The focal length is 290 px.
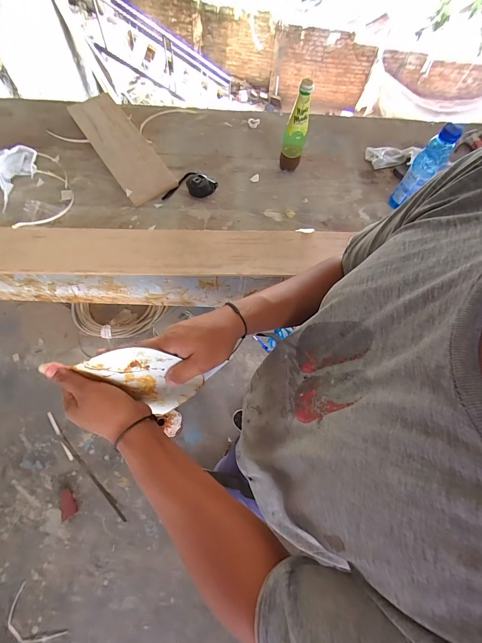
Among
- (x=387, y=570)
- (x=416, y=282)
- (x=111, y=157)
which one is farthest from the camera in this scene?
(x=111, y=157)

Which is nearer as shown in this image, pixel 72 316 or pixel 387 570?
pixel 387 570

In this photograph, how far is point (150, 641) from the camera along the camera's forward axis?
1.055 meters

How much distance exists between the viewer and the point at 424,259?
0.748 ft

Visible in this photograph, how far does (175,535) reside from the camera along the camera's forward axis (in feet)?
0.965

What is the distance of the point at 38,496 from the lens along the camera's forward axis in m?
1.201

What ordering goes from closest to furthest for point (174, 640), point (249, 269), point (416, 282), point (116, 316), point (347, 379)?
point (416, 282) → point (347, 379) → point (249, 269) → point (174, 640) → point (116, 316)

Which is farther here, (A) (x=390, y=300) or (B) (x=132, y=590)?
(B) (x=132, y=590)

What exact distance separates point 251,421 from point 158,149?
2.633 feet

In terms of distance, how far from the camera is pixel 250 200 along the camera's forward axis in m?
0.792

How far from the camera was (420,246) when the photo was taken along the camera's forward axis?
0.787ft

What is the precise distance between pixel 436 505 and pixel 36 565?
1.523m

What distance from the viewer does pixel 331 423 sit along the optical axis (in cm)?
23.7

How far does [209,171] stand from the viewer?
32.19 inches

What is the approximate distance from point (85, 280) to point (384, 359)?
0.714m

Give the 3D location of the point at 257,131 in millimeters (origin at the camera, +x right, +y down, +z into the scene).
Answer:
(49, -579, 881)

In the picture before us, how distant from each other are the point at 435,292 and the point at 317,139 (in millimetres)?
870

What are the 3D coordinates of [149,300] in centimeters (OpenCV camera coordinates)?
(-25.7, -6.1, 82.4)

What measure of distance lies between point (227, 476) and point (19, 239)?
73.2 centimetres

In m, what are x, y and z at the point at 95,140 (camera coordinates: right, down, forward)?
(-0.416, -0.519, 0.821)

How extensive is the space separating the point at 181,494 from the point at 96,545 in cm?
119.3

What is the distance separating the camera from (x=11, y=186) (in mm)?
762

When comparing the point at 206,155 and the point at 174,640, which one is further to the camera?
the point at 174,640
